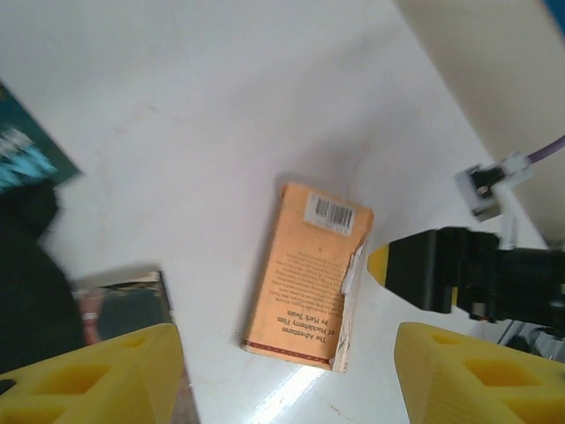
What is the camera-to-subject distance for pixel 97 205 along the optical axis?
0.991ft

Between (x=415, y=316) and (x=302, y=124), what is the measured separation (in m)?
0.265

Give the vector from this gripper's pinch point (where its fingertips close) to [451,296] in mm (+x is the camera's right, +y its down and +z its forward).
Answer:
(119, 27, 155)

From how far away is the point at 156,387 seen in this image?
0.078 metres

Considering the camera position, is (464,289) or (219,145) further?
(219,145)

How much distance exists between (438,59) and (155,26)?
0.451 m

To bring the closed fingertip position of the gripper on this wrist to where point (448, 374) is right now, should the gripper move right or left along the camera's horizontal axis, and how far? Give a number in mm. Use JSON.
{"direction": "right", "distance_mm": 30}

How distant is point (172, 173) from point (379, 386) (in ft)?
1.033

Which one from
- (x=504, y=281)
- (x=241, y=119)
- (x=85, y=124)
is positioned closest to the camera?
(x=504, y=281)

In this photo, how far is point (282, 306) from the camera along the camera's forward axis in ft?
1.086

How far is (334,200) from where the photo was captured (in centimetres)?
37.2

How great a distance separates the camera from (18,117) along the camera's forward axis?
0.933 ft

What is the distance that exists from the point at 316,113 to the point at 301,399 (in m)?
0.311

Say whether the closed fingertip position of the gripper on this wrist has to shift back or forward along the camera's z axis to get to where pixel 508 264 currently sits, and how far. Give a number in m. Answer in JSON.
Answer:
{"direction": "forward", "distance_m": 0.163}

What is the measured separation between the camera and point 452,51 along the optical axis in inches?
21.75

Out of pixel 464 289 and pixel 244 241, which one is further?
pixel 244 241

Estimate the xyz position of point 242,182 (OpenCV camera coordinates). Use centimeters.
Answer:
(-4.2, -2.8, 35.9)

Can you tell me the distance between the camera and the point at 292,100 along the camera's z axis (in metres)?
0.403

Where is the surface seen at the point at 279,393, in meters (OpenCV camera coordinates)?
(-0.004, 0.178, 0.334)

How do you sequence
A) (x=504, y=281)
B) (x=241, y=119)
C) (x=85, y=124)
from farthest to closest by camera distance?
(x=241, y=119), (x=85, y=124), (x=504, y=281)

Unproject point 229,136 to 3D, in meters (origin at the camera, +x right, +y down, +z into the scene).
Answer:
(-0.056, -0.077, 0.363)

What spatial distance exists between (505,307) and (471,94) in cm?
43.3

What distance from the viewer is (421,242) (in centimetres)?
25.5

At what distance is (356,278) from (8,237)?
0.996 ft

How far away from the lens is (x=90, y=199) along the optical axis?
30.1cm

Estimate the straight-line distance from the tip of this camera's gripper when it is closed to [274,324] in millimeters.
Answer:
243

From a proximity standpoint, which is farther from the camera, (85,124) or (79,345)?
(85,124)
